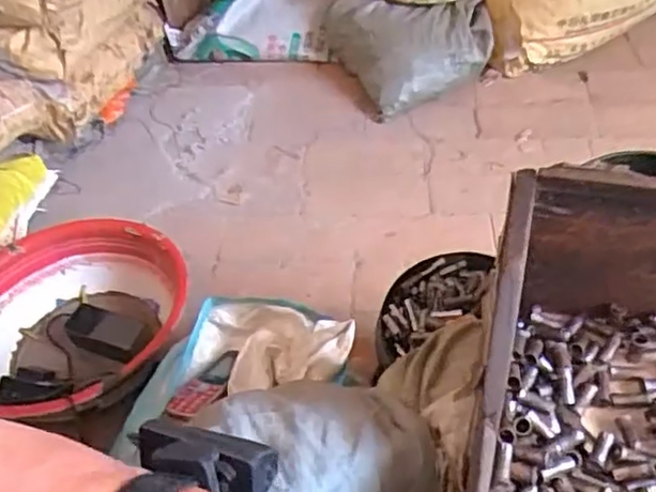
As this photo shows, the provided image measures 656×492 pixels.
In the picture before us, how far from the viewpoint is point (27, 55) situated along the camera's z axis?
3.997 ft

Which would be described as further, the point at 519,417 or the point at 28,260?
the point at 28,260

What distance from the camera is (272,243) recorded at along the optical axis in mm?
1203

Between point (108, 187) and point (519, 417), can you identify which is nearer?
point (519, 417)

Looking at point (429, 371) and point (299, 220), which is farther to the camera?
point (299, 220)

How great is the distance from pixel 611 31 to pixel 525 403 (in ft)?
4.704

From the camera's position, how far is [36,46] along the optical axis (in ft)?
3.975

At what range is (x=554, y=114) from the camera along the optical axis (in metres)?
1.480

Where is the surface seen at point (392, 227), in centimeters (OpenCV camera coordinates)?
(11.9, -3.5, 124.0)

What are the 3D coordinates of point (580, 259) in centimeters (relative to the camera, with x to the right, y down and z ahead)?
(18.6, 1.0, 49.1)

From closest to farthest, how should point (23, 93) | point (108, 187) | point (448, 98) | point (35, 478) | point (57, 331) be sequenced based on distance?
point (35, 478) < point (57, 331) < point (23, 93) < point (108, 187) < point (448, 98)

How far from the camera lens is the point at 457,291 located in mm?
810

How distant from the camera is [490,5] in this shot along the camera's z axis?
61.48 inches

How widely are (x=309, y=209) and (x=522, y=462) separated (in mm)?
909

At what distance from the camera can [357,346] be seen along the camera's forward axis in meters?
1.014

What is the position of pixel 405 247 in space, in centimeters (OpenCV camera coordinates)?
(14.0, 0.3, 121.5)

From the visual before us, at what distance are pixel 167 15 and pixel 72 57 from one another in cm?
43.8

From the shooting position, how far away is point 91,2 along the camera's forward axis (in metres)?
1.340

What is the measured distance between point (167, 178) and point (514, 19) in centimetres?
89.0

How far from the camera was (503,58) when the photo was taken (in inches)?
61.31

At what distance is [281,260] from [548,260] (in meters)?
0.722

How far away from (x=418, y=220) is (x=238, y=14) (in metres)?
0.732

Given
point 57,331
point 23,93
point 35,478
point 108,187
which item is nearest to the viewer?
point 35,478
